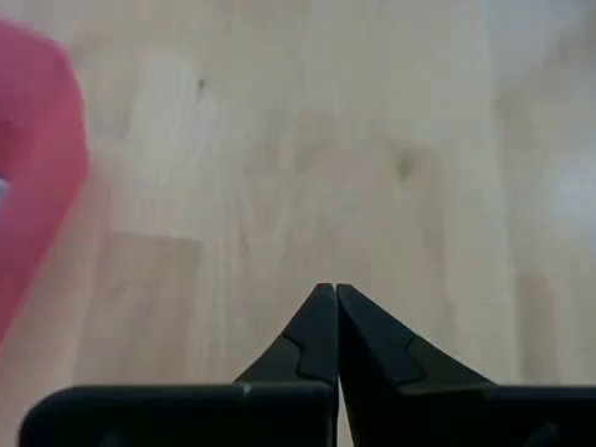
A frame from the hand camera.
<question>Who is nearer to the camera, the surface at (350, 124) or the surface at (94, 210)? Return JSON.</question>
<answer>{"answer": "surface at (94, 210)"}</answer>
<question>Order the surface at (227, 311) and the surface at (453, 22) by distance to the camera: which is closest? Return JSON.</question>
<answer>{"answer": "surface at (227, 311)"}</answer>
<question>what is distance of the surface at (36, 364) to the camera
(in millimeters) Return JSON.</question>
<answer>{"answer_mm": 176}</answer>
